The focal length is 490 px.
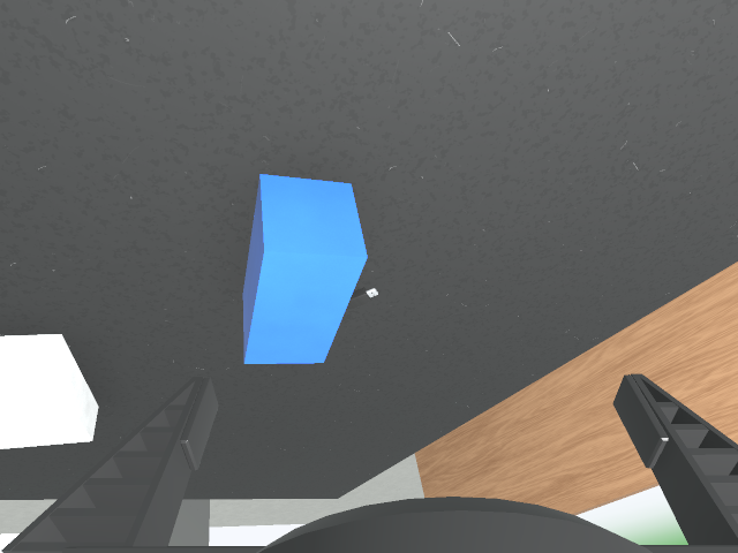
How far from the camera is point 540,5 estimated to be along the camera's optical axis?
0.742 feet

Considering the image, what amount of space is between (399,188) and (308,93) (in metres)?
0.085

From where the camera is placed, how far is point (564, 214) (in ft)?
1.140

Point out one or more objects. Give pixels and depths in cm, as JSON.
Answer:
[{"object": "plug", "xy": [361, 297], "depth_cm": 37.3}, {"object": "block", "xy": [300, 269], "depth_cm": 25.4}]

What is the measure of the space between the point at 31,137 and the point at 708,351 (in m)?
0.731

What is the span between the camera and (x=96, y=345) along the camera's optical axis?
1.227 ft

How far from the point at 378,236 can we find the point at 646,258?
23.9 cm

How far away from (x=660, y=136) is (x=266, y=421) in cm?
44.7

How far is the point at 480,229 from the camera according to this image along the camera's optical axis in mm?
345

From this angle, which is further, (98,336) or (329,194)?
(98,336)

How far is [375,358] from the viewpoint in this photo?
0.468m

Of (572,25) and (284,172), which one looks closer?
(572,25)

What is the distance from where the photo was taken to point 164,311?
1.169ft

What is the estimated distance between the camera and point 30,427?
38.9 cm

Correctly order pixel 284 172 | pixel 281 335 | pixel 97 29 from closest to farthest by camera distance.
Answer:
1. pixel 97 29
2. pixel 284 172
3. pixel 281 335

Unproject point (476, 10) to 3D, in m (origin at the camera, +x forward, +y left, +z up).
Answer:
(0.223, -0.049, 0.121)

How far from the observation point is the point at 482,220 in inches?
13.28

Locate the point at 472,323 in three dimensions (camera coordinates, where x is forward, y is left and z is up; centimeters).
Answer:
(44.6, -9.4, -4.2)
